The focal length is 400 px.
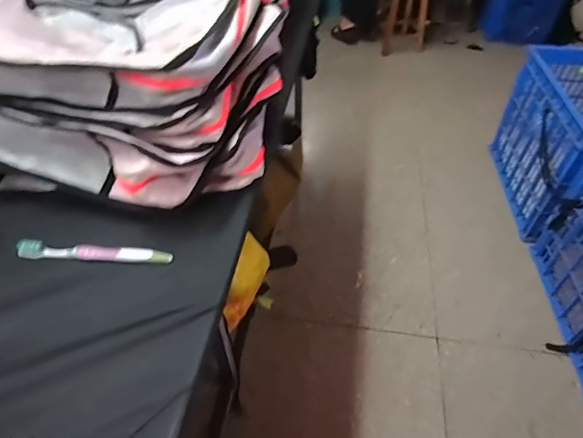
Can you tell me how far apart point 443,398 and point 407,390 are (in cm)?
10.0

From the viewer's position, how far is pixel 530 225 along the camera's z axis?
1457 mm

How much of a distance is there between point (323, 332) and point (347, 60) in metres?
1.76

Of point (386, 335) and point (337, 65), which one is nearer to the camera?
point (386, 335)

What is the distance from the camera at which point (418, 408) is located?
3.526ft

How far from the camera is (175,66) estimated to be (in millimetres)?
472

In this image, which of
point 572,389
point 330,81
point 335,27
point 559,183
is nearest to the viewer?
point 572,389

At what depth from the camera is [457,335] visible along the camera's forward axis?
1.26 meters

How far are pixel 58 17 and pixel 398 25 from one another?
2.23 m

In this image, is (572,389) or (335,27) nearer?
(572,389)

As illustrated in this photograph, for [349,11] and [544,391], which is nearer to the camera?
[544,391]

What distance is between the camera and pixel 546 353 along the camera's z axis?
1188mm

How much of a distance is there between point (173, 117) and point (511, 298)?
4.238 feet

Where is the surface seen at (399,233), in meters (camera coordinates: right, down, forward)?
(0.418, 0.054, 1.531)

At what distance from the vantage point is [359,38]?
2.53m

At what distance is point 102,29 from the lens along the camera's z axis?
617mm

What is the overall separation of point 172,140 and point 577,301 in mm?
1267

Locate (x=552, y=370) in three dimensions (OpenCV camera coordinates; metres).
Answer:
(0.772, 0.449, 1.159)

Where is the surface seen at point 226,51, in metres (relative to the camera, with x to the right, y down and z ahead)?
(-0.085, -0.221, 0.534)

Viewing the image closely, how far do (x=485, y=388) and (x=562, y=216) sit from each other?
24.17 inches

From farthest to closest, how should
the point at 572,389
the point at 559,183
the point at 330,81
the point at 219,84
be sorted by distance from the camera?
the point at 330,81 → the point at 559,183 → the point at 572,389 → the point at 219,84

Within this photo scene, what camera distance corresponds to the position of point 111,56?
0.49 meters

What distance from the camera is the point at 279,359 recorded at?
1.12m
